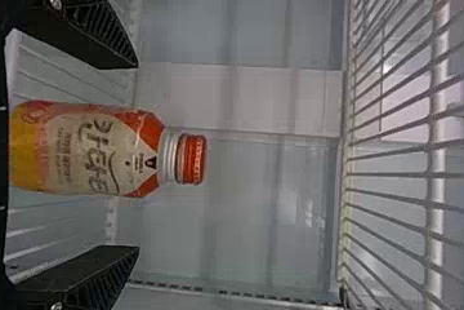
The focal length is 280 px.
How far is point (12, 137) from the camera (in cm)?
17.6
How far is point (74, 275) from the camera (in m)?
0.115
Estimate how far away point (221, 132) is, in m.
0.355
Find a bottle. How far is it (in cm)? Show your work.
Location: (89, 149)
Endpoints: (104, 192), (110, 107)
Size in pixels = √((110 - 104)² + (192 - 107)²) = 85 px
Actual size ≈ 5.8 cm
Depth = focal length · actual size / size in pixels = 280 · 5.8 / 85 = 19.1 cm
